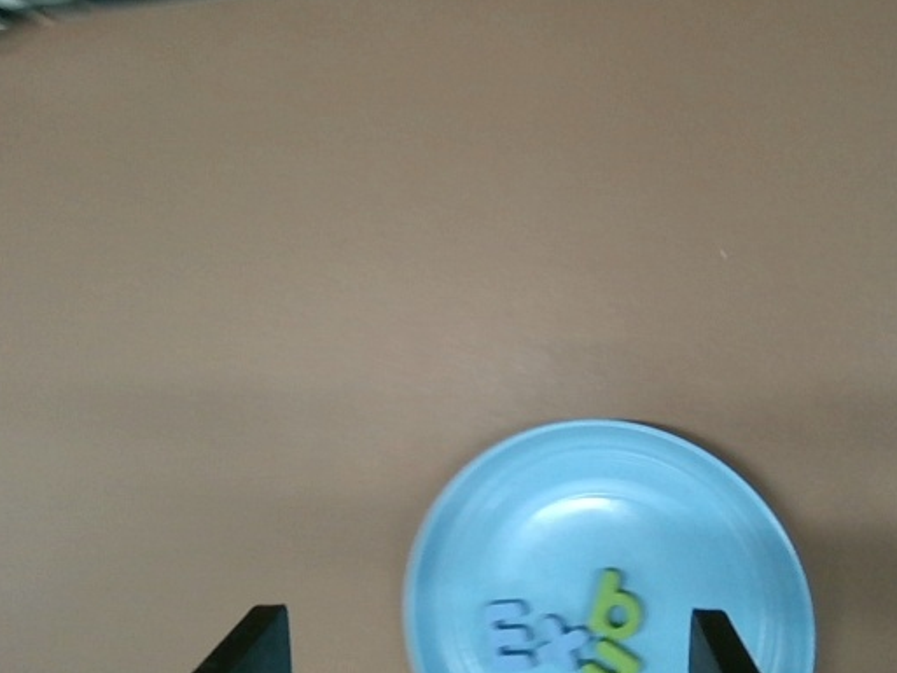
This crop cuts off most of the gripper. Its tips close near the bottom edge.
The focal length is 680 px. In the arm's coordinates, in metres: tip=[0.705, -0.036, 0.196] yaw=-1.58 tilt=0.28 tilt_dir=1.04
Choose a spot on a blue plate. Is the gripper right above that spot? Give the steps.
Blue plate: pixel (567, 556)
Going straight down, the gripper lands at: (603, 529)
Error right in the image ≈ -0.020 m
Error up in the image ≈ -0.015 m
Image right, in the arm's axes = (cos(yaw), sin(yaw)) = (cos(-1.58), sin(-1.58)) = (-0.009, -1.000)
Image up, in the arm's axes = (-sin(yaw), cos(yaw)) = (1.000, -0.009)
Move = error right × image right + error up × image up = -0.020 × (-0.009, -1.000) + (-0.015) × (1.000, -0.009) = (-0.015, 0.020) m
Goal = tip + move = (0.705, -0.036) + (-0.015, 0.020) = (0.690, -0.016) m
Distance to move = √((-0.015)² + 0.020²) = 0.025 m
Lined up (within 0.02 m)? 0.025 ≥ 0.02, so no
